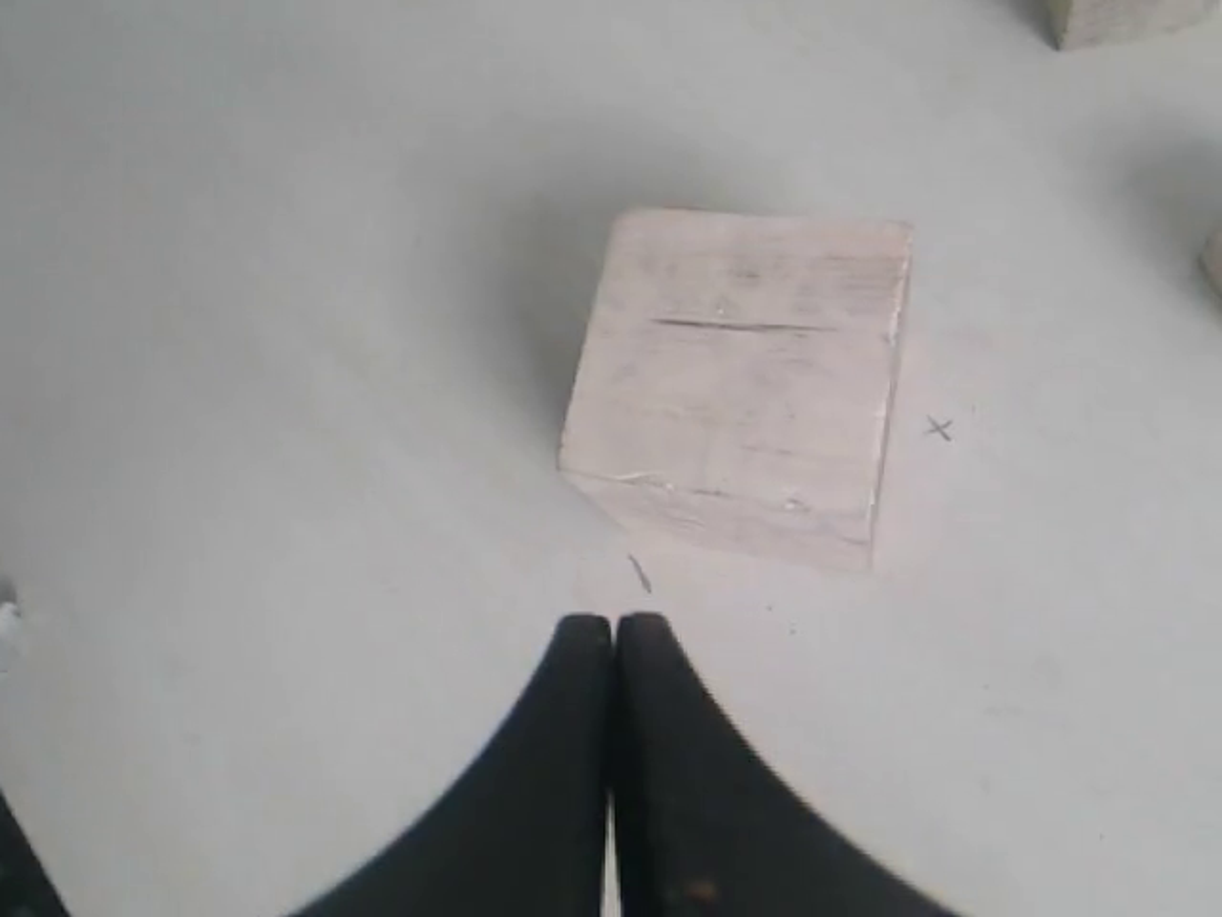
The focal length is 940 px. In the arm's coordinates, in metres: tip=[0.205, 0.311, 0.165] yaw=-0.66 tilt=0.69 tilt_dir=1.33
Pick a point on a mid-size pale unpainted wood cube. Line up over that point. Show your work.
Mid-size pale unpainted wood cube: at (732, 405)
Spot straight below the gripper: (781, 675)
Error right in the image ≈ 0.000 m
Error up in the image ≈ 0.064 m
Image right, in the arm's axes = (cos(yaw), sin(yaw)) = (cos(-0.66), sin(-0.66)) = (0.790, -0.613)
Image up, in the arm's axes = (-sin(yaw), cos(yaw)) = (0.613, 0.790)
Move = error right × image right + error up × image up = 0.000 × (0.790, -0.613) + 0.064 × (0.613, 0.790) = (0.039, 0.051) m
New position = tip + move = (0.205, 0.311) + (0.039, 0.051) = (0.244, 0.362) m
Length of the move = √(0.039² + 0.051²) = 0.064 m
Lined up to begin with (within 0.02 m)? 0.064 ≥ 0.02, so no
